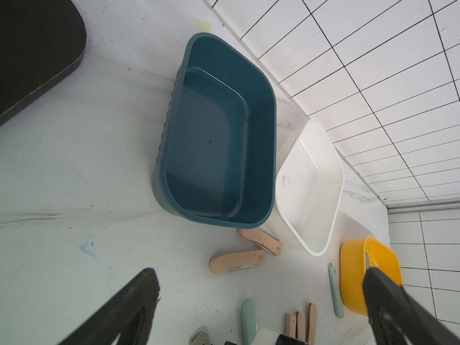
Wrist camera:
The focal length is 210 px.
From the hand's current position, the blue storage box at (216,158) is to the left.
Measured along the approach axis, the fingertips are short of the blue storage box by 23 centimeters.
